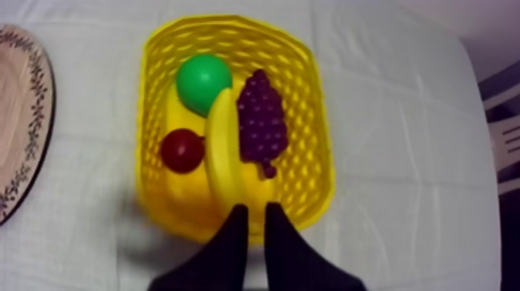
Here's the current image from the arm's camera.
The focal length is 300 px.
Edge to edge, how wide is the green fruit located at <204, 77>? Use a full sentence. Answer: The estimated width of the green fruit located at <204, 77> is 63 millimeters.
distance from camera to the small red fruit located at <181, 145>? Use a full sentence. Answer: The camera depth at the small red fruit located at <181, 145> is 294 millimeters.
